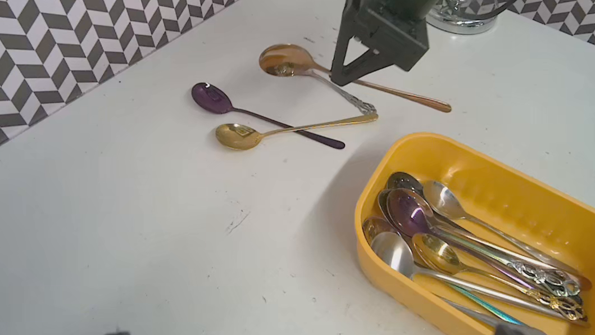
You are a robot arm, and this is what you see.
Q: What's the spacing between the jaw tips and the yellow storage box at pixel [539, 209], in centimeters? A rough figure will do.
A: I'd put it at 38 centimeters.
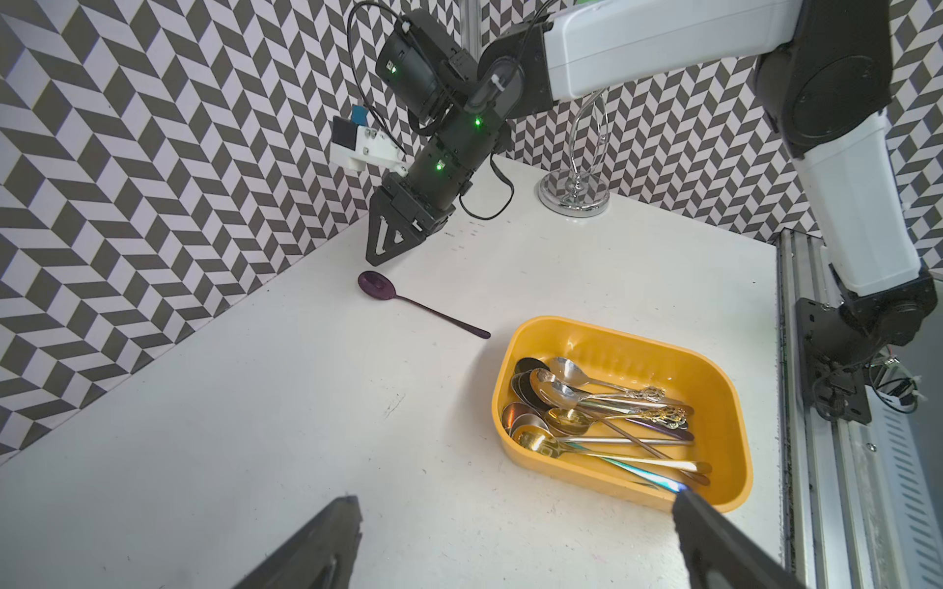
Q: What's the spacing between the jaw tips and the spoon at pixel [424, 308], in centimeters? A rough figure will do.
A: I'd put it at 40 centimeters.
